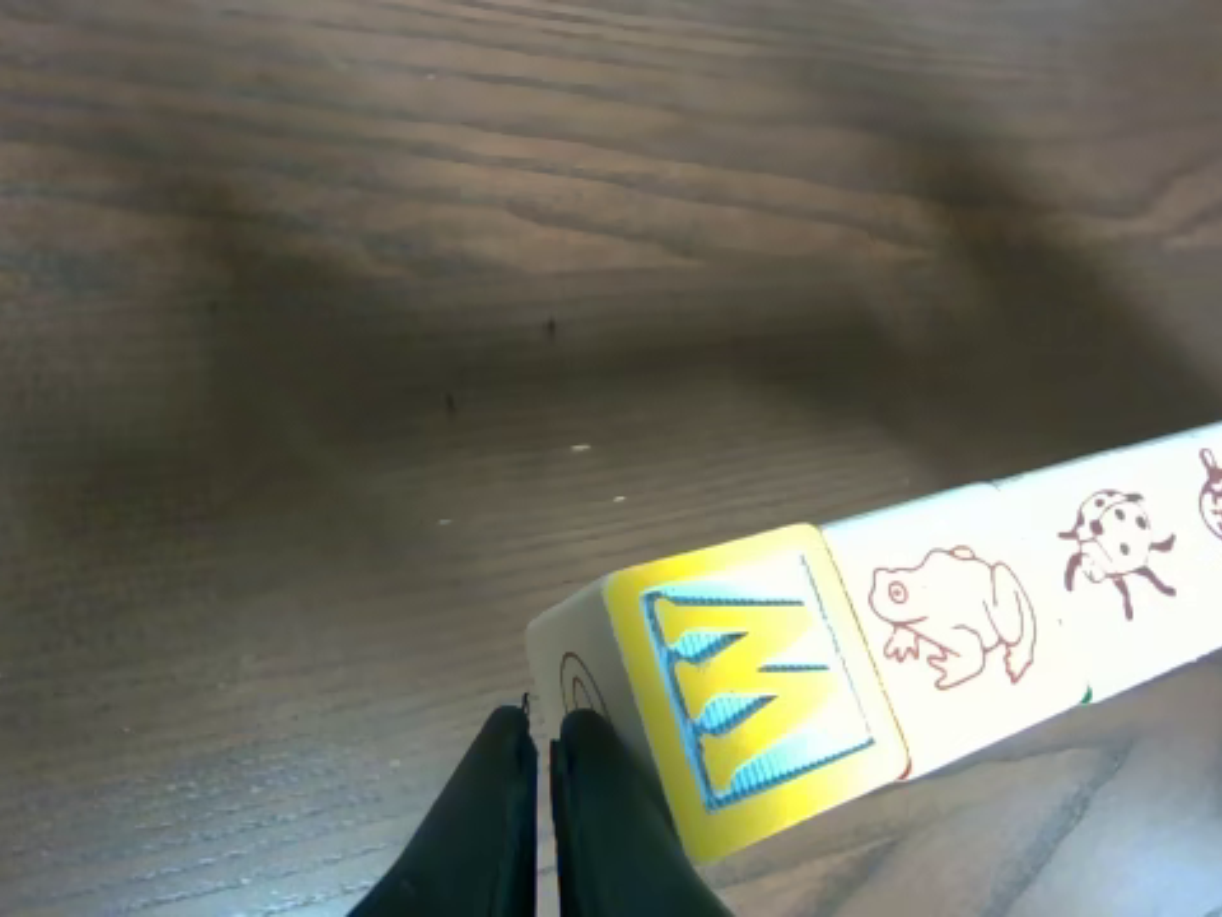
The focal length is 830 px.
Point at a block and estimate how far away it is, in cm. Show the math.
Position in the image: (714, 632)
Endpoints: (658, 561), (773, 830)
Span in the image = √((773 - 658)² + (830 - 561)²) = 293 px
Actual span ≈ 3.0 cm
Distance from the camera = focal length × actual span / span in the image = 830 × 3.0 / 293 = 8.5 cm
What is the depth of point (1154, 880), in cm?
27.9
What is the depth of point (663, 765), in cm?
8.2
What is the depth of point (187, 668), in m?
0.181
